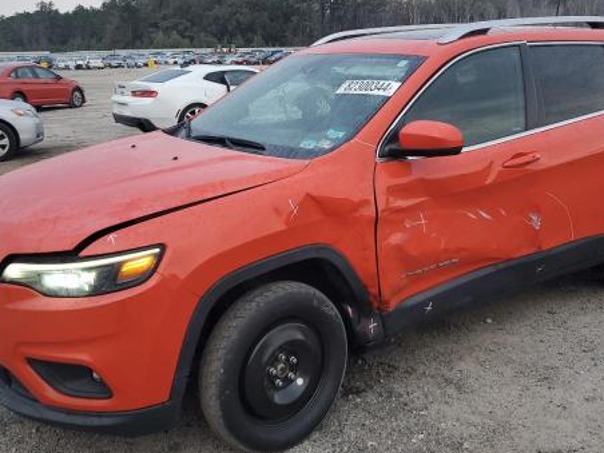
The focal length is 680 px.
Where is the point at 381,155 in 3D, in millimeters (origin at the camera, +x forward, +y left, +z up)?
(3061, -360, 320)

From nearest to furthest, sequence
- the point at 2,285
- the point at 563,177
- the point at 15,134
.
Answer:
the point at 2,285
the point at 563,177
the point at 15,134

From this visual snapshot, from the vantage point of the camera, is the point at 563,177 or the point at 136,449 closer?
the point at 136,449

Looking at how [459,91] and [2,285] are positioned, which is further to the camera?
[459,91]

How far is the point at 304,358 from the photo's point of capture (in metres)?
2.93

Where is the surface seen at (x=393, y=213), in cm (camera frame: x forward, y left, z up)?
(306, -41, 6)

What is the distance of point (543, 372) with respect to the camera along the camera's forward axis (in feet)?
11.7

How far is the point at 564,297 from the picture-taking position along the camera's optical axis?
458 cm

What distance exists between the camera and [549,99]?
12.3ft

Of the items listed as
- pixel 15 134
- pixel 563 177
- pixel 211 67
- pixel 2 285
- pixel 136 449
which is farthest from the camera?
pixel 211 67

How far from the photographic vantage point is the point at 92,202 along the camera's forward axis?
8.77 ft

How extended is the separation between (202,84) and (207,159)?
386 inches

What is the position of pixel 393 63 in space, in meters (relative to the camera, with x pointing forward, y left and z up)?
(3.43, -0.46, 0.82)

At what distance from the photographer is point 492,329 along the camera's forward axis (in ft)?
13.5

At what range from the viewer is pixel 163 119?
1219 cm

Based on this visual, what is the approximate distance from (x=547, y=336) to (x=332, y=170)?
1.93 m

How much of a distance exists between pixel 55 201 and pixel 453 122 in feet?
6.19

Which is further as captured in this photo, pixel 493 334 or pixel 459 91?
pixel 493 334

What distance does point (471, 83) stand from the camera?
3474 millimetres

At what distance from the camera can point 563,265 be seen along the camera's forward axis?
12.8ft

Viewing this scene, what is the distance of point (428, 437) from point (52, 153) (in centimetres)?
1002

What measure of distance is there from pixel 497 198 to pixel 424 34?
40.2 inches

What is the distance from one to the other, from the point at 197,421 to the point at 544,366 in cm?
187
